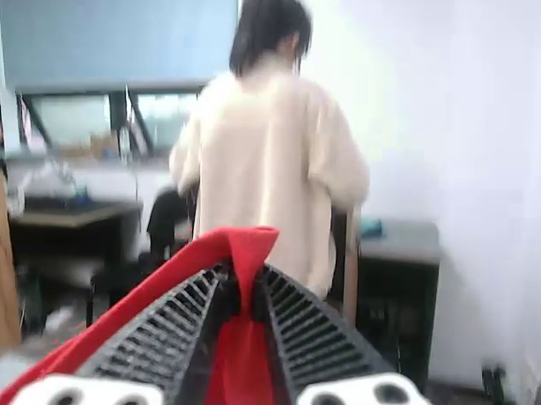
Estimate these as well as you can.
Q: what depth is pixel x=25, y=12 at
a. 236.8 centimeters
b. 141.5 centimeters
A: a.
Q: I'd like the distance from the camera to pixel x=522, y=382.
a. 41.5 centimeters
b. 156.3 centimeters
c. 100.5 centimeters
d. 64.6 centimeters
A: b.
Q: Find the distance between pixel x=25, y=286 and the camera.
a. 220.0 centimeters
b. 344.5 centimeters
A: a.
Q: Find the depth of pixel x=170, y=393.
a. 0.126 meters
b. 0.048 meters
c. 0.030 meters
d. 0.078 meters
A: d.
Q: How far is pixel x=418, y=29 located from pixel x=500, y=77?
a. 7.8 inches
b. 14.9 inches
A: b.
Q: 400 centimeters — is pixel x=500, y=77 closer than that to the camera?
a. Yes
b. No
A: a.
